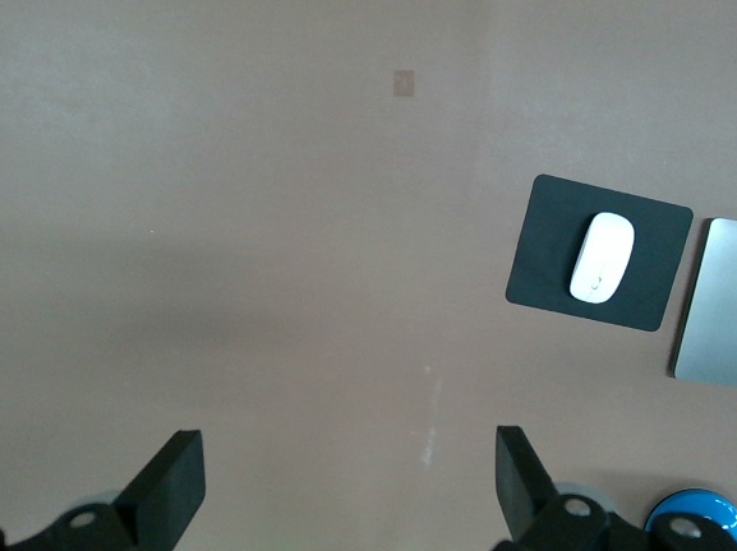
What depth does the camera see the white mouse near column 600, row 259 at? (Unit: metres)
0.593 metres.
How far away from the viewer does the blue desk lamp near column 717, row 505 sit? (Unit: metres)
0.654 metres.
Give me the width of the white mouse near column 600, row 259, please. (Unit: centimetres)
6.0 centimetres.
